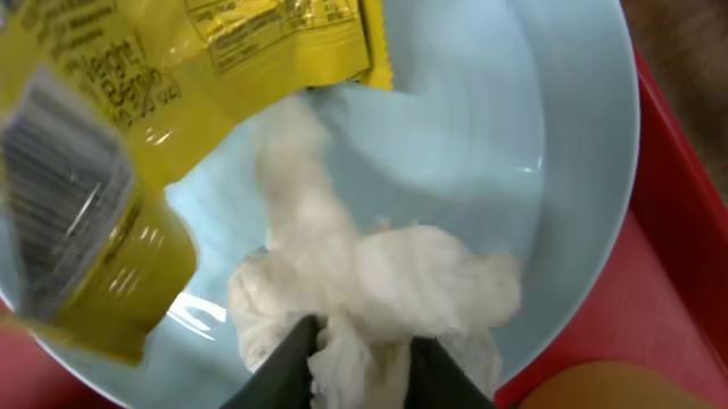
**What's the z-distance of the crumpled white tissue at pixel (375, 289) from the camera? Use m.**
approximately 0.082 m

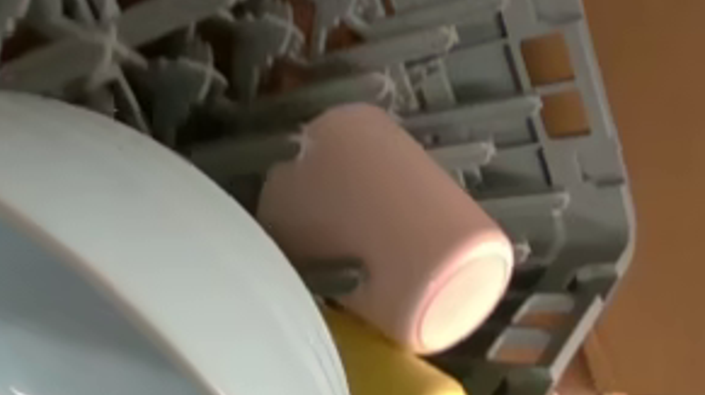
**What's the z-distance of the white cup at pixel (396, 241) from the camera? Use m.**
approximately 0.292 m

